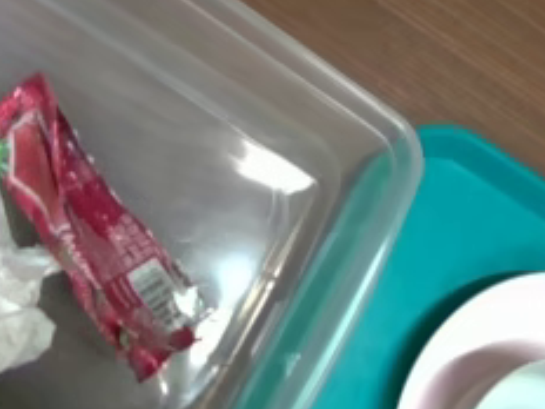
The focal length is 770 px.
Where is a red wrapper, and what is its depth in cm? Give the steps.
Location: (135, 290)
Opposite edges: (54, 253), (121, 205)
Apparent size = sqrt((121 - 54)^2 + (253 - 205)^2) = 82 px
True size: about 3.4 cm
Depth = focal length * true size / apparent size = 770 * 3.4 / 82 = 31.9 cm
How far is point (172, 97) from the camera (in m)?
0.363
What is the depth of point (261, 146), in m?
0.377
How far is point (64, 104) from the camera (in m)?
0.347
